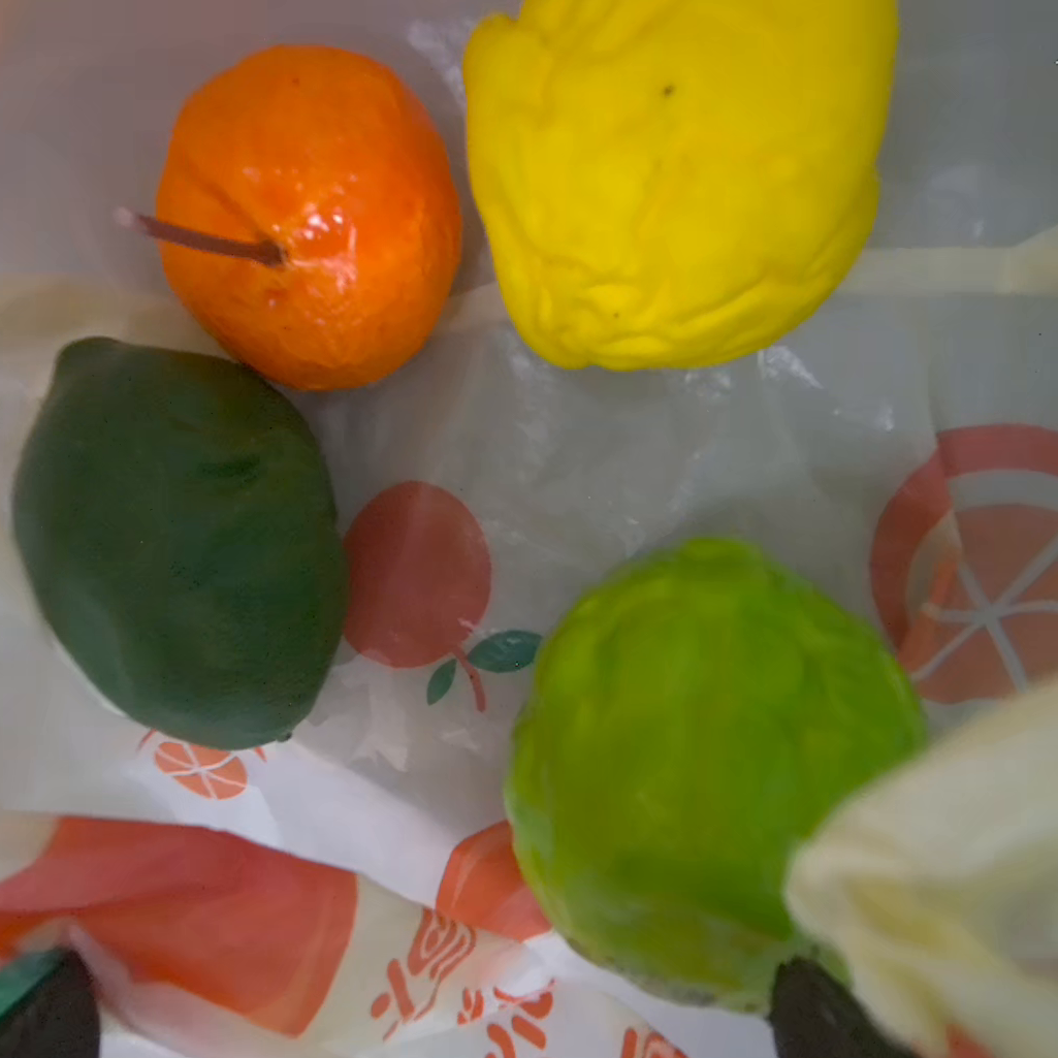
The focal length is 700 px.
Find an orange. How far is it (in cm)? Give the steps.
Location: (311, 165)
Edge pixels: (161, 179), (459, 254)
Span in pixels = √((459 - 161)² + (254 - 179)²) = 307 px
Real span ≈ 6.1 cm
Depth = focal length · real span / span in pixels = 700 · 6.1 / 307 = 13.9 cm
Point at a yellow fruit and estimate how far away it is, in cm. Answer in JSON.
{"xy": [675, 131], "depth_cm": 9.9}
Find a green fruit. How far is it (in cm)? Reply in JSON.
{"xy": [172, 501], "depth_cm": 13.1}
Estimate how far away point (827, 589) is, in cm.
15.8
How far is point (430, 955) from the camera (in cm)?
17.9
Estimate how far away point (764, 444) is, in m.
0.156
